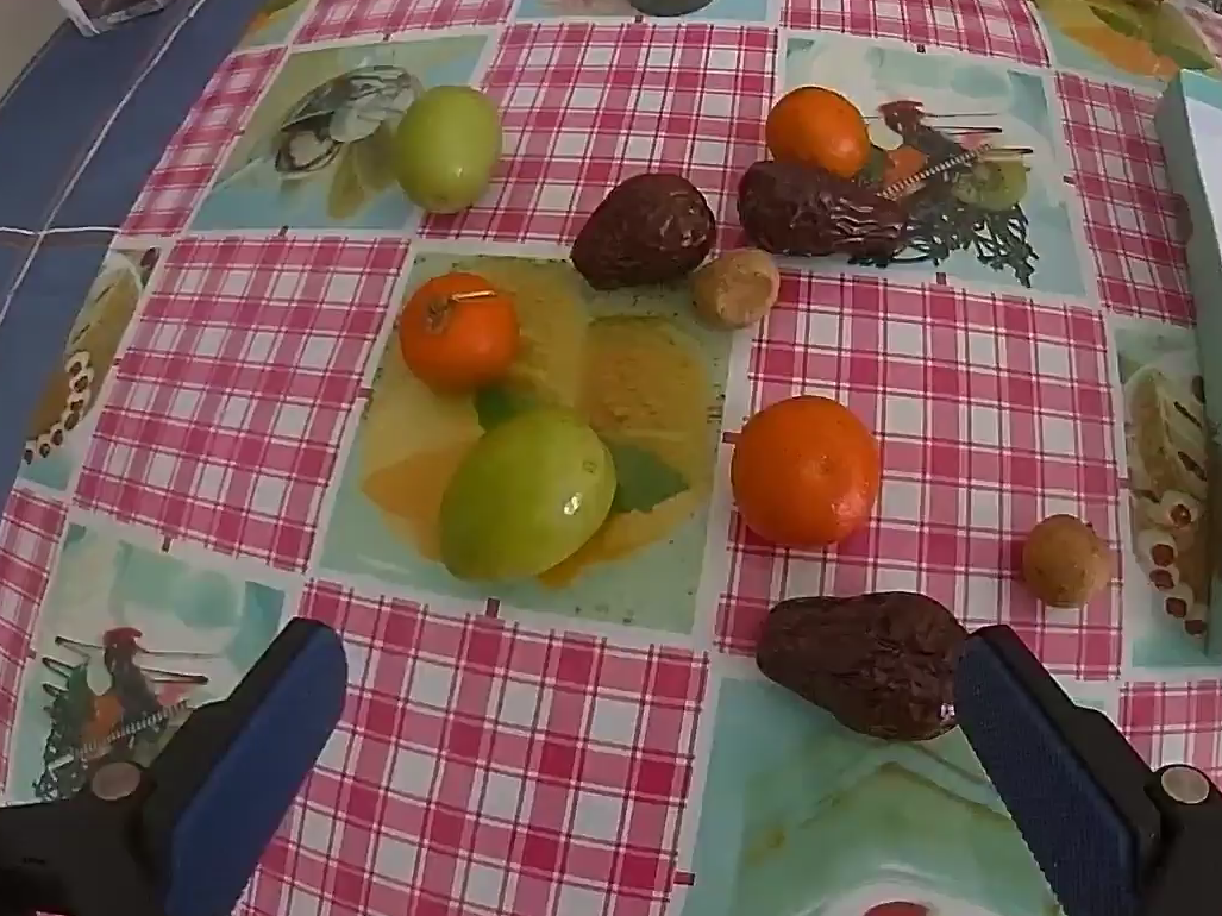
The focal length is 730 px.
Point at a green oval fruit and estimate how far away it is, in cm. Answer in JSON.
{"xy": [534, 488], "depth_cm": 17.4}
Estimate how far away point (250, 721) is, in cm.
7.3
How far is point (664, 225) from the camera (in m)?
0.208
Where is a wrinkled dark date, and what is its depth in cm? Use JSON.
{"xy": [871, 660], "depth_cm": 15.6}
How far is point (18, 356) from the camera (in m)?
0.252
